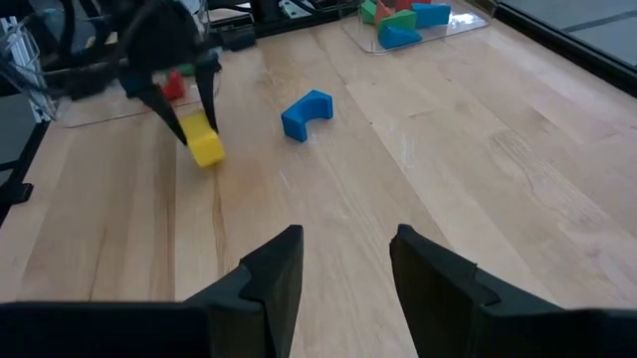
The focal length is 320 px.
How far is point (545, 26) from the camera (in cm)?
47.0
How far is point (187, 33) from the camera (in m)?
0.287
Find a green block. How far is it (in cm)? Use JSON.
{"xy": [401, 20], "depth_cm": 50.6}
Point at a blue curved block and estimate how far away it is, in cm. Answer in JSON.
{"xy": [313, 107], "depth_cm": 39.2}
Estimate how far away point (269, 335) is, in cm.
6.0
